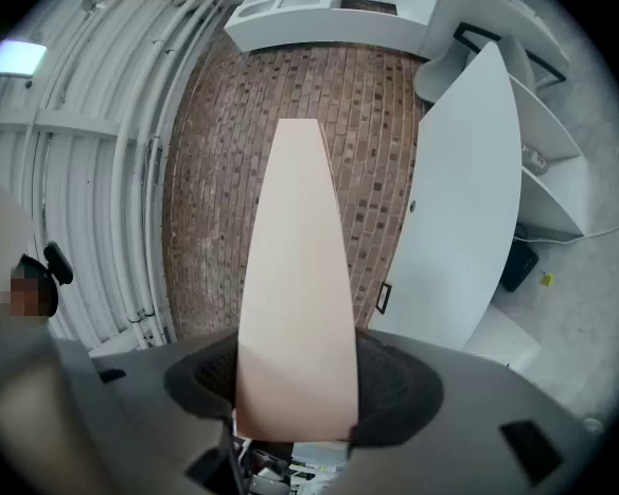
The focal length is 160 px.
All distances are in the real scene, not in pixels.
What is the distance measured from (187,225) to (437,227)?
1.509m

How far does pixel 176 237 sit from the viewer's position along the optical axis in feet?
3.556

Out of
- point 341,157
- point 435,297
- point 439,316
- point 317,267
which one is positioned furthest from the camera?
point 341,157

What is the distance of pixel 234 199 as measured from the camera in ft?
3.054

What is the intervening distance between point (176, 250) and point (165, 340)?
3.464 ft

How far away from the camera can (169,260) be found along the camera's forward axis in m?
1.152

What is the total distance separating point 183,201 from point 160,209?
1.122ft

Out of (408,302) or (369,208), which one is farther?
(369,208)

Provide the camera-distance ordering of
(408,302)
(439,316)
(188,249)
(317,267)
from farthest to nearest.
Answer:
(188,249)
(408,302)
(439,316)
(317,267)

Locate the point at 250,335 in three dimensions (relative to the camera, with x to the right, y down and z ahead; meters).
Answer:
(-0.030, 0.045, 0.072)

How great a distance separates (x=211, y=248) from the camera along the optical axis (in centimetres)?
103.0

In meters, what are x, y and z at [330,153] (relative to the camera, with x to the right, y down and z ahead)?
(0.115, -0.507, 0.792)

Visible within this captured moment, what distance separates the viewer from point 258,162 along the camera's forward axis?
86.4 centimetres

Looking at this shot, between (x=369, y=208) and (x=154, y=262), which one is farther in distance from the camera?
(x=154, y=262)

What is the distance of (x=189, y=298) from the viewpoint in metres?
1.183

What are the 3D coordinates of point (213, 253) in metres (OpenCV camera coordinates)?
(-0.687, 0.043, 1.034)

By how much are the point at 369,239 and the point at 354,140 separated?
0.538 metres

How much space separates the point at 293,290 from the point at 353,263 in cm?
83.5

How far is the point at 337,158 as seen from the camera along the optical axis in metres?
0.792

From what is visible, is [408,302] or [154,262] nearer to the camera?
[408,302]

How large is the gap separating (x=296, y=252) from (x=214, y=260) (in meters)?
1.161

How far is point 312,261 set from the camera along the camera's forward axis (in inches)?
3.92

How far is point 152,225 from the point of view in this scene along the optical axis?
3.488ft
